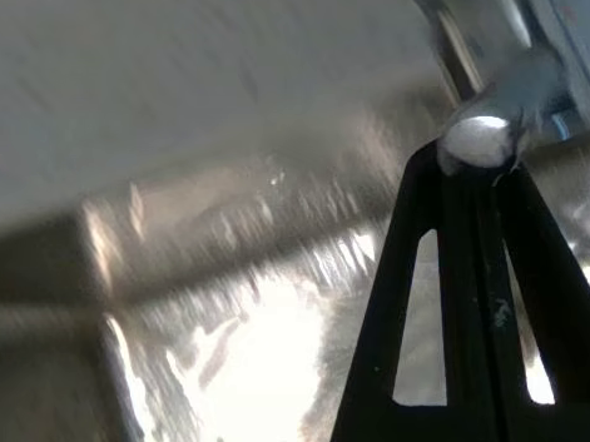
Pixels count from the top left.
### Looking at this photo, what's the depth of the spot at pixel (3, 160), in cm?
25.0 cm

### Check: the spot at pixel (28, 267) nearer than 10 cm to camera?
no

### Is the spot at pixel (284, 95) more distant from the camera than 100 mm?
yes

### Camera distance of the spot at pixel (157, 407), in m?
0.454 m

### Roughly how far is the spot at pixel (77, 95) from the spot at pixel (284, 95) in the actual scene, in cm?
6.1 cm

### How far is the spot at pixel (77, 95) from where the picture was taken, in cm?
24.6 cm

